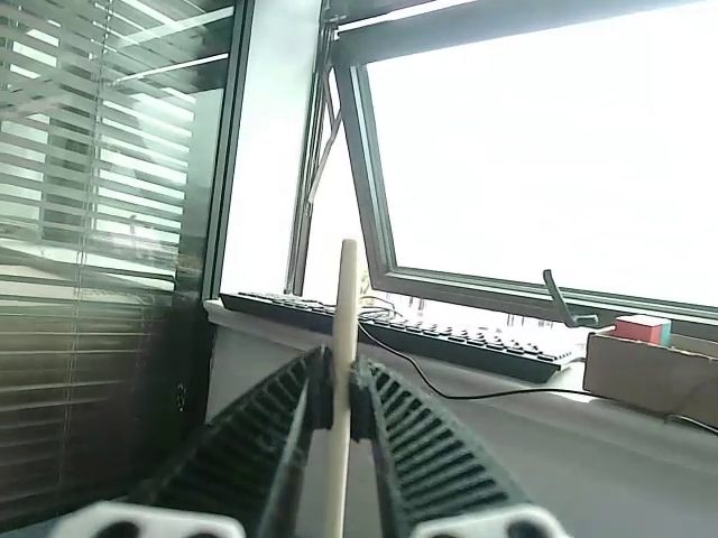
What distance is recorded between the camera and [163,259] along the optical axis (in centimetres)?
72.4

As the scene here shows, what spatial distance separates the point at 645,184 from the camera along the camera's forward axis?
0.65m

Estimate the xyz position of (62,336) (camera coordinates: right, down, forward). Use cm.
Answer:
(-38.0, 8.2, 62.3)

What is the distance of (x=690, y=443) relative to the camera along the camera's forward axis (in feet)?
1.30

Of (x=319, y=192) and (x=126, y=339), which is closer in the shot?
(x=126, y=339)

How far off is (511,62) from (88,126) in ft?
1.90

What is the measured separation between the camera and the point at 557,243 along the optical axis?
72.9cm

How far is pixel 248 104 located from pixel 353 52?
0.661ft

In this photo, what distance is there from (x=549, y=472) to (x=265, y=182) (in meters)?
0.62

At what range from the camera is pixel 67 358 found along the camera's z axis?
631 millimetres

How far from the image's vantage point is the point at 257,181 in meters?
0.84

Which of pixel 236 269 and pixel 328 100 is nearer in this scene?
pixel 236 269

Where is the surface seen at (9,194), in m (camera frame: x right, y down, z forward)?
(-0.406, -0.085, 0.567)

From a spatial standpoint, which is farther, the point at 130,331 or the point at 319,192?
the point at 319,192

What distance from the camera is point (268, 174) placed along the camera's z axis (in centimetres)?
86.4

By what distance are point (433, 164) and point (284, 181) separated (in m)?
0.26

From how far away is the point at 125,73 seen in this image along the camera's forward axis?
0.67 meters
